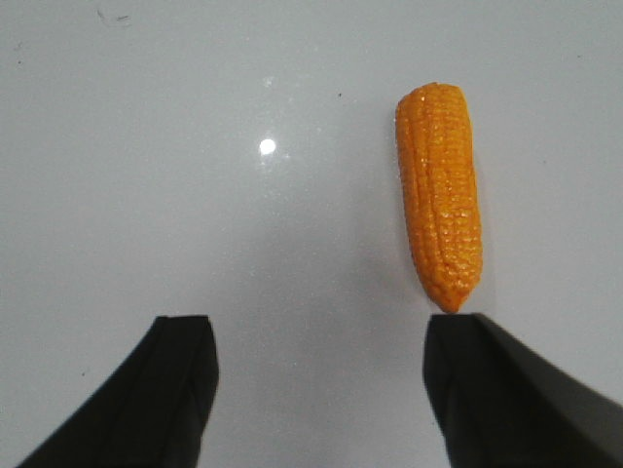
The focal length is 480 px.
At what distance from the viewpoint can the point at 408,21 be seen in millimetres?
355

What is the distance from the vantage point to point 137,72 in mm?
373

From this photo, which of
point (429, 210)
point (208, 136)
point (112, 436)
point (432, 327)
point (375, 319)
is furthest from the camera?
point (208, 136)

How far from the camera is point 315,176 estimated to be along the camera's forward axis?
321 millimetres

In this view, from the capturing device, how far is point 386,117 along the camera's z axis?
0.329m

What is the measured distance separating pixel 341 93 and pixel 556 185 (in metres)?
0.153

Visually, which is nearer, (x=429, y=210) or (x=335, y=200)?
(x=429, y=210)

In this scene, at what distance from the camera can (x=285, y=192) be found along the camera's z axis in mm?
320

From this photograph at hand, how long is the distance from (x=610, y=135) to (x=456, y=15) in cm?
13.5

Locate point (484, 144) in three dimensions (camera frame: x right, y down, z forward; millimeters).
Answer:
(114, -50, 312)

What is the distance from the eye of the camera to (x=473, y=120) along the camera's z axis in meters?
0.319

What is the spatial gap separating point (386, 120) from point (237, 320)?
0.166m

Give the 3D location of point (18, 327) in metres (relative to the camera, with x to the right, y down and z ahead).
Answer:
(-0.186, 0.067, 0.311)

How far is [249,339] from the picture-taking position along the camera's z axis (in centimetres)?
28.9

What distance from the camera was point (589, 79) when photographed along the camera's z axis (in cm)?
31.8

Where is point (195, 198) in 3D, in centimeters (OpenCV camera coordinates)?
(-7.7, -1.7, 32.7)

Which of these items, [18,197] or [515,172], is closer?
[515,172]

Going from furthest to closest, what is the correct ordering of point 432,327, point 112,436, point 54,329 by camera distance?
1. point 54,329
2. point 432,327
3. point 112,436

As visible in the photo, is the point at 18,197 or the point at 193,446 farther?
the point at 18,197

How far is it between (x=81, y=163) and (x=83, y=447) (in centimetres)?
31.5

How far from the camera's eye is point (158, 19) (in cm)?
39.0

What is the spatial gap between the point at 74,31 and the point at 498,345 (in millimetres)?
421

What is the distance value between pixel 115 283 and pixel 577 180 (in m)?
0.298
